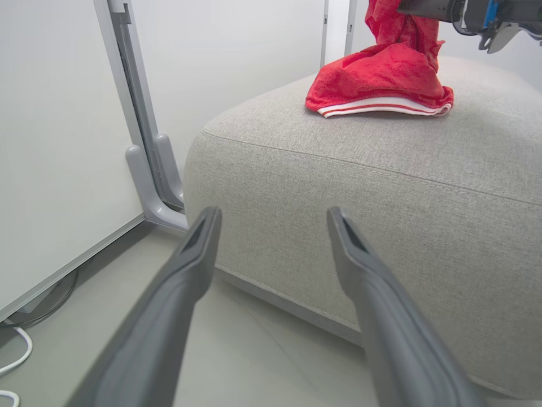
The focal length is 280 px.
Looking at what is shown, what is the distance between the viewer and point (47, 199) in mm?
477

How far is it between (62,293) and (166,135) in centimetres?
40.0

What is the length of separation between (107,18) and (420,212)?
596mm

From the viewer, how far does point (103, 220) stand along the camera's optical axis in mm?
583

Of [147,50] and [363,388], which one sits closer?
[363,388]

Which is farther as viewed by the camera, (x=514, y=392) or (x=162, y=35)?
(x=162, y=35)

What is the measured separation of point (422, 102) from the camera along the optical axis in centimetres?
30.7

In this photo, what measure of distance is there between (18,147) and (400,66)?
0.550 m

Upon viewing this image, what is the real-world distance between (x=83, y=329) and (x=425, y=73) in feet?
2.193

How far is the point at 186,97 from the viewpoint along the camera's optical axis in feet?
2.259

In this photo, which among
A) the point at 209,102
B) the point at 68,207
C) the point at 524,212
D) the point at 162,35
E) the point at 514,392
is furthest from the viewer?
the point at 209,102

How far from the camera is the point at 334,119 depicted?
33.5 cm

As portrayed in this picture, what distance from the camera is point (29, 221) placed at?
462 mm

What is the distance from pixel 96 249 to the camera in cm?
58.5

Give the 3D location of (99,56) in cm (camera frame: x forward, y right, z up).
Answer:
(48.8, -30.8, 26.3)

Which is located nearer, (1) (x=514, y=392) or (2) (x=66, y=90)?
(1) (x=514, y=392)

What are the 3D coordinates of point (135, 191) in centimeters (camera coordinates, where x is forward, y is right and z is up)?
(63.8, -30.7, 2.8)

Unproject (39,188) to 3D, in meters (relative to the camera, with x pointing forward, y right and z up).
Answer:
(0.463, -0.385, 0.025)

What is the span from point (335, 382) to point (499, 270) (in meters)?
0.306

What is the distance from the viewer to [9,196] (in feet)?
1.403

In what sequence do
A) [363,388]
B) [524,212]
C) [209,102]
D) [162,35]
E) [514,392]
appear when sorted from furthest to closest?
[209,102] → [162,35] → [363,388] → [514,392] → [524,212]

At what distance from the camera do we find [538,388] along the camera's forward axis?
260 mm

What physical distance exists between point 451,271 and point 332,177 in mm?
145
